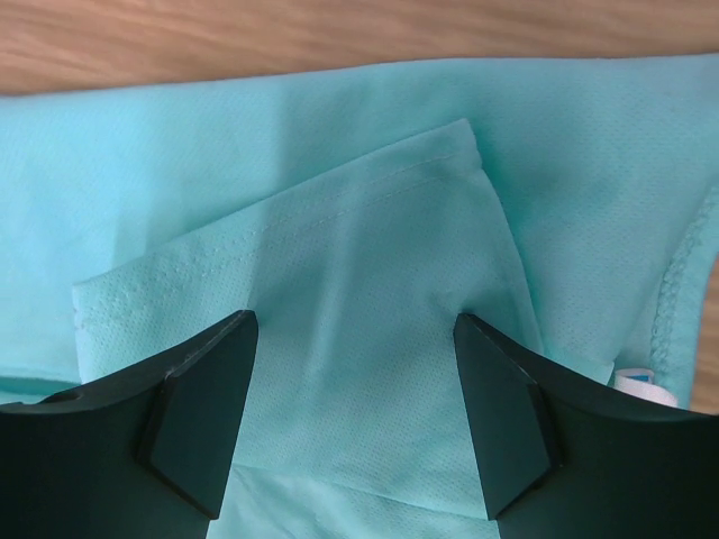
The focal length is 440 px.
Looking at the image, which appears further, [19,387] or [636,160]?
[19,387]

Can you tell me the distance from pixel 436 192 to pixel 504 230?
2.6 cm

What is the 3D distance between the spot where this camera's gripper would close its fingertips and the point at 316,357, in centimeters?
2.0

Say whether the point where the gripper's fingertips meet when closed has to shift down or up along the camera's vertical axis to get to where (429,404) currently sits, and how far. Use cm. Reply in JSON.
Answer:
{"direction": "down", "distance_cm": 3.0}

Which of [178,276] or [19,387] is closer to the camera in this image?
[178,276]

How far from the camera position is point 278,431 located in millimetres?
161

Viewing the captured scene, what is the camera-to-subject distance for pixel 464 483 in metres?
0.158

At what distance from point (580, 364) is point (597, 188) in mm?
58

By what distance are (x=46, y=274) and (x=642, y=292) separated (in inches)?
8.92

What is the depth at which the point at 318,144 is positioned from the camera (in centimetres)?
14.7

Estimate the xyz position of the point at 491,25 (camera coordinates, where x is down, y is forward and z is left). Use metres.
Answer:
(-0.074, 0.133, -0.040)

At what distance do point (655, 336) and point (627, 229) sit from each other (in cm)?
3.8

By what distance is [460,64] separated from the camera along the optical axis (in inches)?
5.35

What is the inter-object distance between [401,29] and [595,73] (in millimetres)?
60

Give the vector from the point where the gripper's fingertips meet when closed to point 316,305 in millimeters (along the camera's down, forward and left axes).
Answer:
(-5, 3, 13)

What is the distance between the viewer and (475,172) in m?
0.141

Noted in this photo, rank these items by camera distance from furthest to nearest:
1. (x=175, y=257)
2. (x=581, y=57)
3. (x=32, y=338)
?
1. (x=32, y=338)
2. (x=175, y=257)
3. (x=581, y=57)

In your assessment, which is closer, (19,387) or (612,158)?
(612,158)

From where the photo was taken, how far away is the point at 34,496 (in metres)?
0.055

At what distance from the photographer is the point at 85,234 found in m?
0.174

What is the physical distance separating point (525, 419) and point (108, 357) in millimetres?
138

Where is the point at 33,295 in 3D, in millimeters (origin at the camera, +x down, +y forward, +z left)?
(11, 186, 140)

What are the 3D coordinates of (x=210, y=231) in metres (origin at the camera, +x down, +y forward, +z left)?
(-0.013, 0.151, 0.052)

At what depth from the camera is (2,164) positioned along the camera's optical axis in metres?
0.173

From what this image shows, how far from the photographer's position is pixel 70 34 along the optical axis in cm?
15.6

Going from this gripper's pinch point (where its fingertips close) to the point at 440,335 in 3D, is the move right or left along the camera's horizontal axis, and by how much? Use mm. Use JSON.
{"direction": "right", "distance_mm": 30}

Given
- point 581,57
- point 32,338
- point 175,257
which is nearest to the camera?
point 581,57
